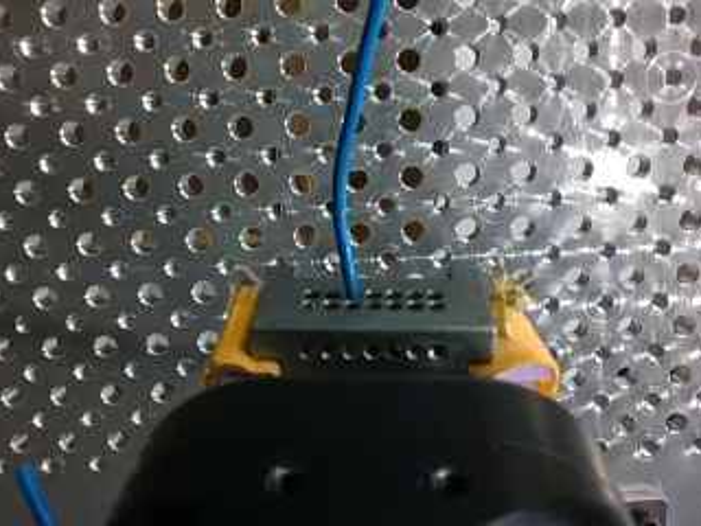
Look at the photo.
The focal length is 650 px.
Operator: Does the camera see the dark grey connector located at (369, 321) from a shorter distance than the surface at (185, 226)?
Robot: Yes
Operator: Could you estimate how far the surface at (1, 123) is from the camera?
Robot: ~0.240 m
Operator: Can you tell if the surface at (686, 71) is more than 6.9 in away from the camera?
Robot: Yes
